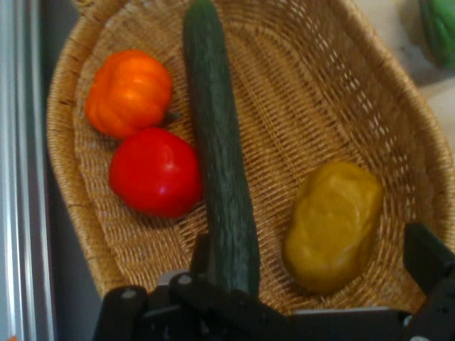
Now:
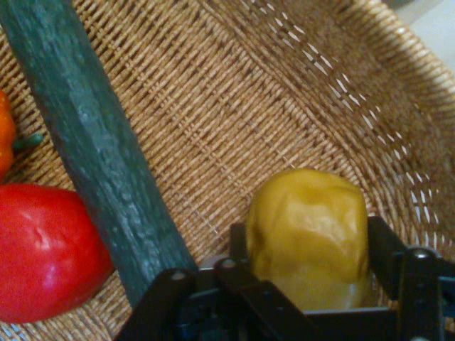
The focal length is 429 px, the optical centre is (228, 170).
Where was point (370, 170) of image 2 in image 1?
[383, 179]
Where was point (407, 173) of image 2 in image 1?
[406, 184]
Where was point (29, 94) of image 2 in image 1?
[180, 88]
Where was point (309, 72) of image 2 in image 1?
[357, 109]
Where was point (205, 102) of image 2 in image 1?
[286, 115]
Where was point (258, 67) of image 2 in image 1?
[326, 101]
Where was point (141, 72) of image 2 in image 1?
[252, 90]
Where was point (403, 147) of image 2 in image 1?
[406, 165]
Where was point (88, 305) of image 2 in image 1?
[171, 228]
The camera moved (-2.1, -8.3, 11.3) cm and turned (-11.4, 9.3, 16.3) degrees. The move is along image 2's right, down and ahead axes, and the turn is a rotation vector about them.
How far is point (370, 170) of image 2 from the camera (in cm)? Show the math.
Match in image 1: (383, 179)
Lens distortion: small
With the camera's turn undone = (383, 179) rotated by (11.4, -9.3, -16.3) degrees = (296, 62)
Parallax in y = 62 − 170 = -108 px
Pixels from centre = 62 − 170 = -108 px
Depth = (focal length × move down − pixels from centre × move ahead) / parallax = (429 × (-8.3) − (-108) × 11.3) / (-108) = (-3560.7 − (-1220.4)) / (-108) = -2340.3 / (-108) = 21.7 cm
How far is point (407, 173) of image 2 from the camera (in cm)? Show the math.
Match in image 1: (406, 184)
Lens distortion: small
With the camera's turn undone = (406, 184) rotated by (11.4, -9.3, -16.3) degrees = (318, 61)
Parallax in y = 61 − 173 = -112 px
Pixels from centre = 61 − 170 = -109 px
Depth = (focal length × move down − pixels from centre × move ahead) / parallax = (429 × (-8.3) − (-109) × 11.3) / (-112) = (-3560.7 − (-1231.7)) / (-112) = -2329 / (-112) = 20.8 cm
